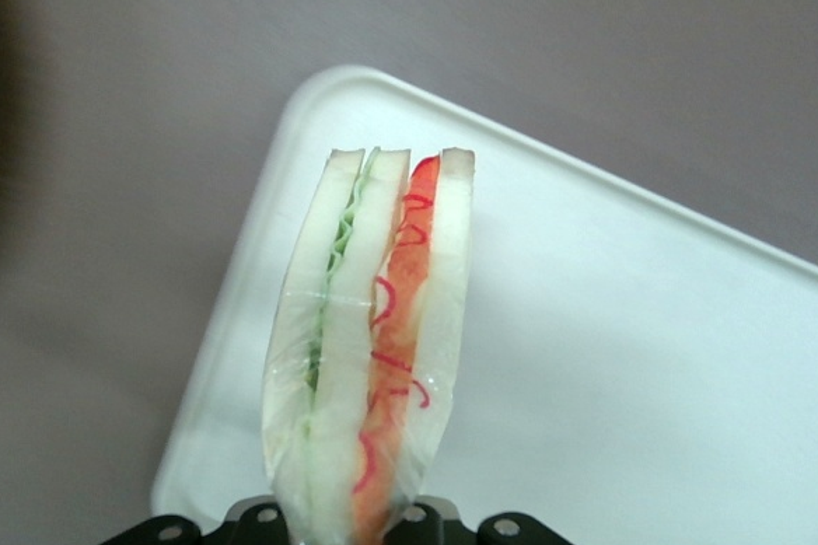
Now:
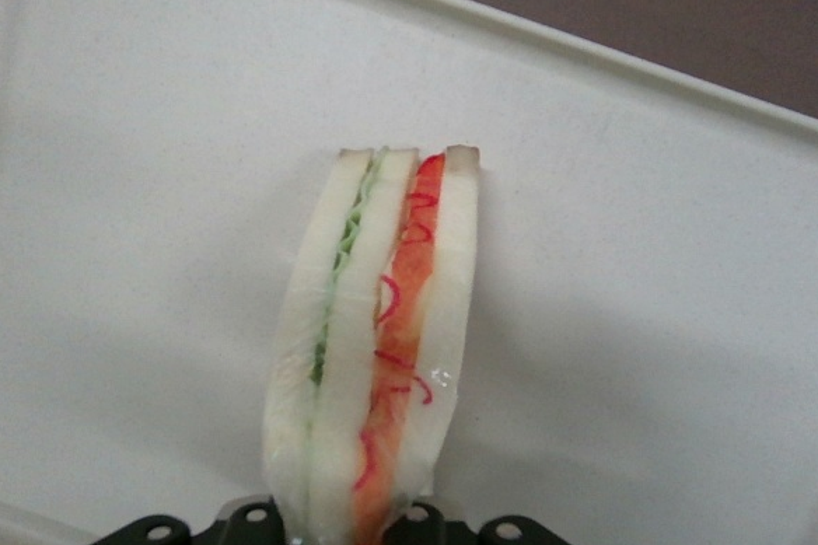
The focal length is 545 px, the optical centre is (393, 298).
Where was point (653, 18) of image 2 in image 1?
[781, 213]
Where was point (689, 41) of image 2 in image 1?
[803, 230]
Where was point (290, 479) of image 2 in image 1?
moved
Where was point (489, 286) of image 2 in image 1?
[644, 385]
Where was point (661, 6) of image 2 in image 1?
[788, 205]
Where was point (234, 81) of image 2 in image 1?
[478, 229]
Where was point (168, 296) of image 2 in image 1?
hidden
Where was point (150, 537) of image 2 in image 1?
on the gripper
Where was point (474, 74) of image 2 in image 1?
[654, 240]
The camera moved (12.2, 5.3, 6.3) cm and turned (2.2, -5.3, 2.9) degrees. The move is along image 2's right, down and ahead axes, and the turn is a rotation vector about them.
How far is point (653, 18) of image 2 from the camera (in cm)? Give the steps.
In image 1: (781, 213)
Lens distortion: small
Corrected for the turn = (781, 213) rotated by (-2.2, 5.3, -2.9) degrees = (855, 207)
Shift in x = 855 - 653 = 202 px
Pixels from centre = 855 - 393 = 462 px
Depth = (focal length * move right - pixels from centre * move ahead) / shift = (545 * 12.2 - 462 * 6.3) / 202 = (6649 - 2910.6) / 202 = 3738.4 / 202 = 18.5 cm
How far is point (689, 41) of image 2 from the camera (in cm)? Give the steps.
In image 1: (803, 230)
Lens distortion: small
Corrected for the turn = (803, 230) rotated by (-2.2, 5.3, -2.9) degrees = (882, 223)
Shift in x = 882 - 689 = 193 px
Pixels from centre = 882 - 393 = 489 px
Depth = (focal length * move right - pixels from centre * move ahead) / shift = (545 * 12.2 - 489 * 6.3) / 193 = (6649 - 3080.7) / 193 = 3568.3 / 193 = 18.5 cm
